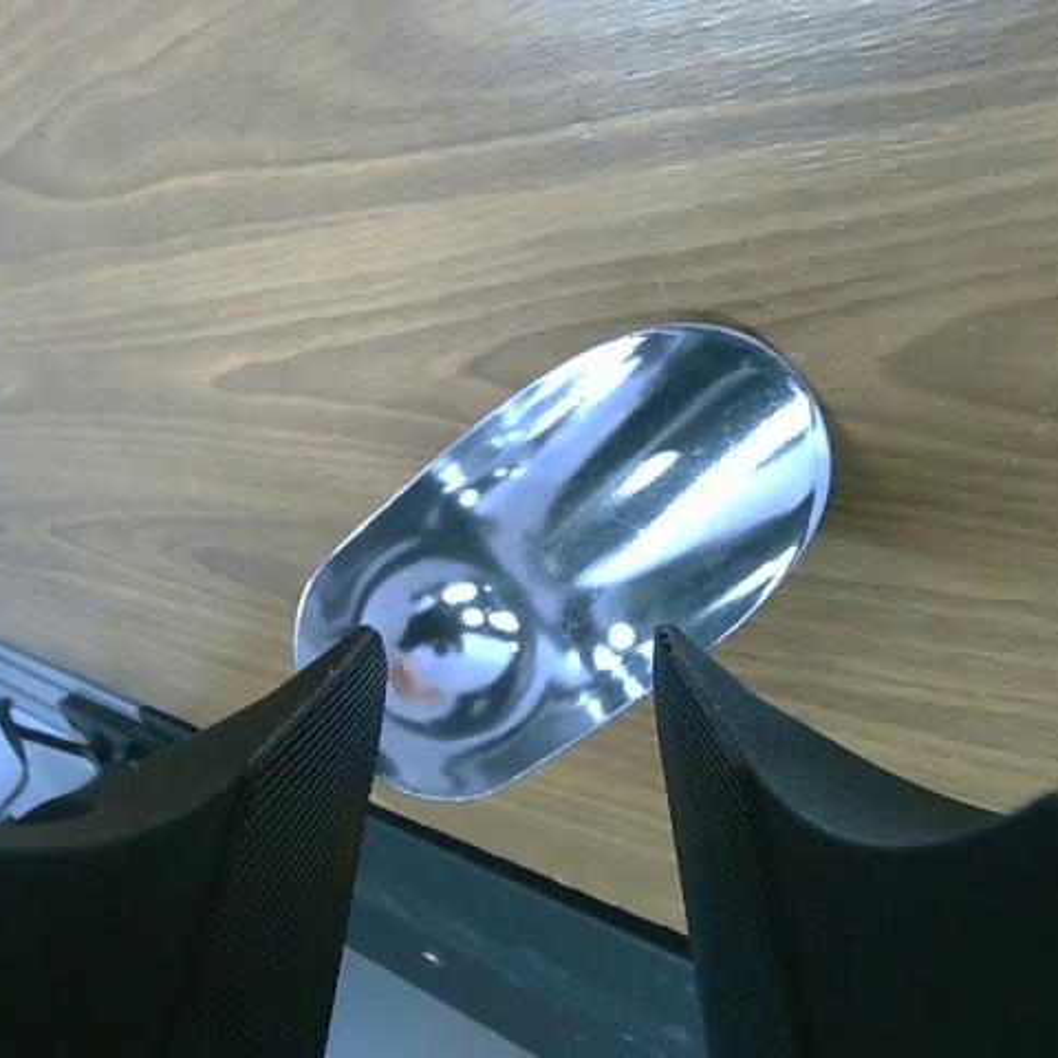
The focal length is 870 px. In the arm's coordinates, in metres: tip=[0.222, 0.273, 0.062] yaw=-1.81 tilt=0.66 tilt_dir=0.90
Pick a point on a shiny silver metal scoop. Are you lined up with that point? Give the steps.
Shiny silver metal scoop: pixel (640, 494)
Where the gripper would land, going straight down: (566, 599)
Offset right in the image ~ 0.007 m
Offset up in the image ~ 0.018 m
Image right, in the arm's axes = (cos(yaw), sin(yaw)) = (cos(-1.81), sin(-1.81)) = (-0.237, -0.972)
Image up, in the arm's axes = (-sin(yaw), cos(yaw)) = (0.972, -0.237)
Move = offset right * image right + offset up * image up = 0.007 * (-0.237, -0.972) + 0.018 * (0.972, -0.237) = (0.016, -0.011) m
Target = tip + move = (0.222, 0.273) + (0.016, -0.011) = (0.238, 0.262) m
Distance to move = sqrt(0.016**2 + (-0.011)**2) = 0.019 m
Lined up (within 0.02 m)? 0.019 < 0.02, so yes
